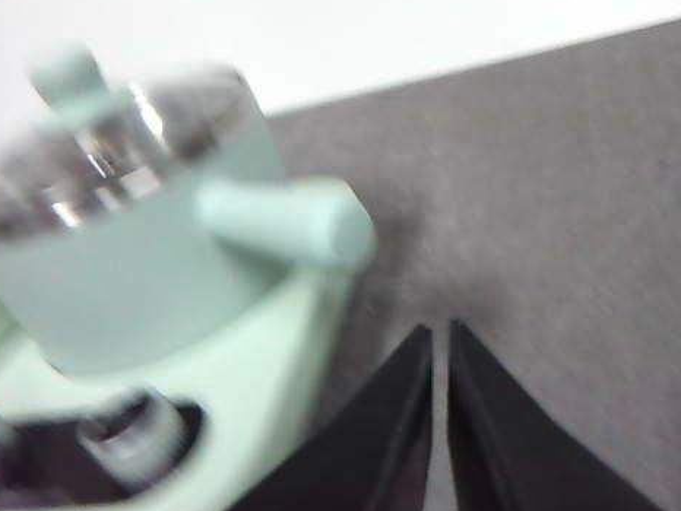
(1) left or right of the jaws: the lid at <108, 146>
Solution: left
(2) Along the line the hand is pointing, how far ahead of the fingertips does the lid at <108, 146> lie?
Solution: roughly 20.7 centimetres
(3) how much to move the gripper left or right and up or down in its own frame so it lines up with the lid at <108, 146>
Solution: left by 16.1 centimetres and down by 2.7 centimetres
